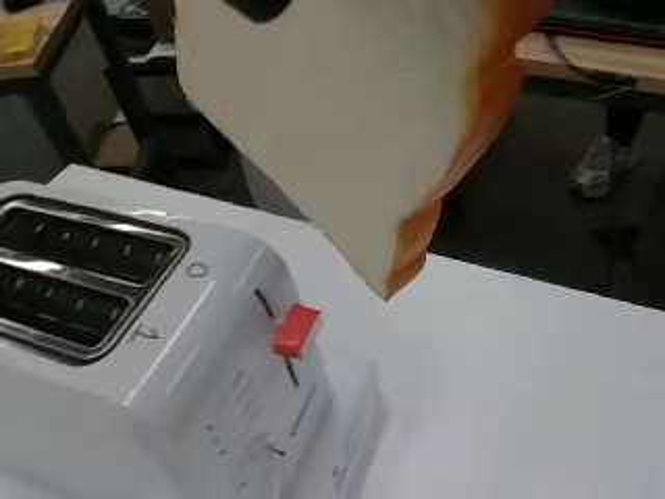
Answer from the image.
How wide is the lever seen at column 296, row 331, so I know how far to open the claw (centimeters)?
2.0
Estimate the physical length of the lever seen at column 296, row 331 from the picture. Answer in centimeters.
3.6
